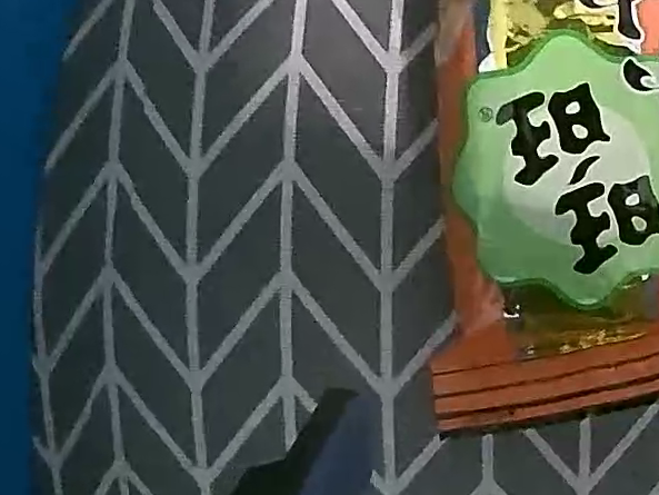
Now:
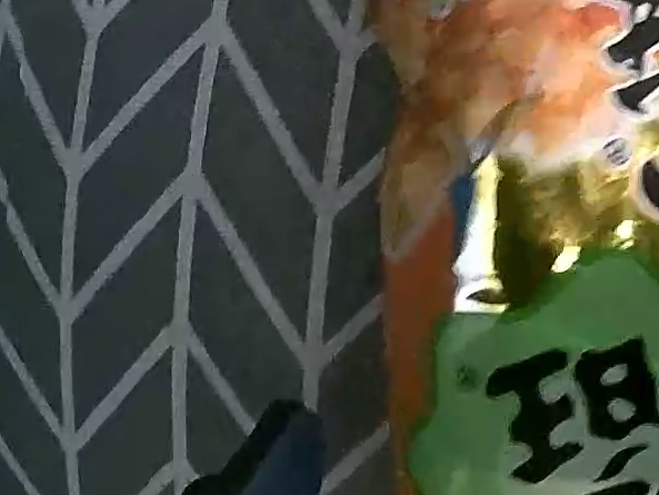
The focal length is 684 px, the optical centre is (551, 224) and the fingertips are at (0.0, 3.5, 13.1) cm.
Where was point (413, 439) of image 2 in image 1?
[454, 166]
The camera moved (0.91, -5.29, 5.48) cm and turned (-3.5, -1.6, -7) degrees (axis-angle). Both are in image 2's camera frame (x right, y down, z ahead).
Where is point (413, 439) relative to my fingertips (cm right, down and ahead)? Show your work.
Same point in image 1: (454, 166)
Lens distortion: small
Without the rotation = (454, 166) rotated by (3.5, 1.6, 7) degrees = (483, 114)
Parallax in y = 114 − 439 = -325 px
Pixels from centre = 114 − 224 = -110 px
Depth = (focal length × move down − pixels from centre × move ahead) ÷ parallax = (684 × (-5.29) − (-110) × 5.48) ÷ (-325) = (-3618.36 − (-602.8)) ÷ (-325) = -3015.56 ÷ (-325) = 9.3 cm
Right of the camera ≈ -2.0 cm
Down from the camera ≈ 3.1 cm
From the fingertips = (right, down, depth) − fingertips = (-2.0, 3.1, 9.3) − (0.0, 3.5, 13.1) = (-2.0, -0.4, -3.8) cm
Would the fingertips close on that exact spot? maybe
